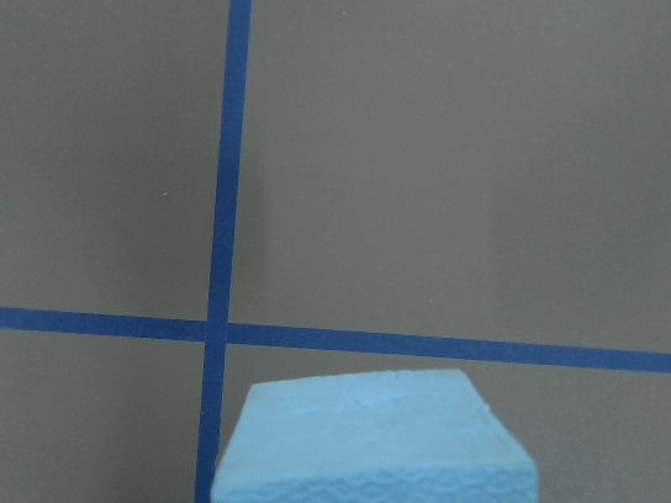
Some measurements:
distance the surface at x=115, y=64 and the surface at x=639, y=51
Report lengths in inches. Round it. Say it as you would aloud.
Answer: ten inches
distance camera the surface at x=306, y=5
Report lengths in inches. Round it. Say it as you would aloud.
Answer: ten inches
What's the 3D distance the surface at x=444, y=183 to the surface at x=304, y=465? Report lengths in inches. Round it. Say it as you would aloud.
Answer: seven inches
Please compare the surface at x=639, y=51 and the surface at x=304, y=465 and say which is nearer to the camera.
Answer: the surface at x=304, y=465
Please give distance of the surface at x=306, y=5 from the surface at x=170, y=67. Report lengths in inches. Round it. Say it as you would aloud.
Answer: three inches
depth from camera for the surface at x=444, y=183
Report lengths in inches. Round it. Say it as you would aloud.
Answer: eleven inches
What's the camera's distance to the surface at x=170, y=67? Report lengths in inches. Round it. Say it as you would aloud.
Answer: ten inches
